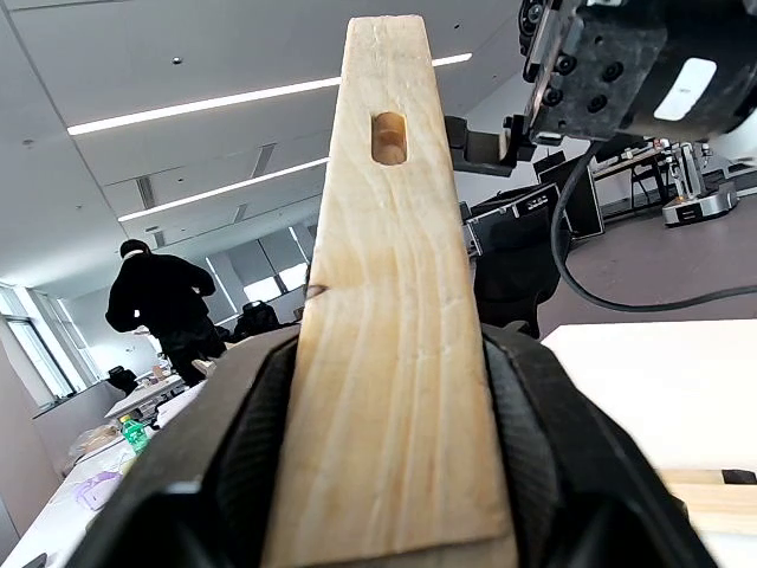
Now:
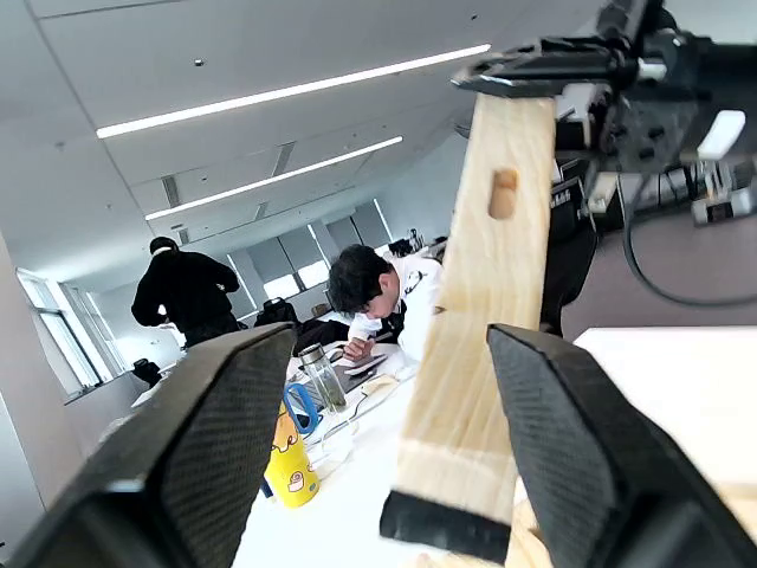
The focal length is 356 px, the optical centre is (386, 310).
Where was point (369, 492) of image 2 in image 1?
hidden
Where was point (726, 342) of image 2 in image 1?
[694, 335]
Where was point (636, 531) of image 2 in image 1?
on the gripper
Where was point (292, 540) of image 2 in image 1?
hidden
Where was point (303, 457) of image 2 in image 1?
hidden
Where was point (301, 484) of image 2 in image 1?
hidden
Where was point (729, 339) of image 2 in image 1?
[696, 331]
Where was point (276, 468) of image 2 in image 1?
hidden
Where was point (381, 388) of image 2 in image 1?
hidden
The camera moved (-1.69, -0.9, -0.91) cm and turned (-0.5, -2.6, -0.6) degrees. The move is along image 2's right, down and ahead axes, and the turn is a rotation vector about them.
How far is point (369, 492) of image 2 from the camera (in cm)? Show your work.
In image 1: hidden, so can't triangulate
Estimated depth ≈ 56.5 cm
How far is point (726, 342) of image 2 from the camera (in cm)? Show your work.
In image 1: (694, 335)
Lens distortion: small
Without the rotation = (694, 335) rotated by (0.5, 2.6, 0.6) degrees = (723, 336)
Disparity in y = 336 − 342 = -6 px, too small to triangulate
Estimated depth ≈ 52.3 cm
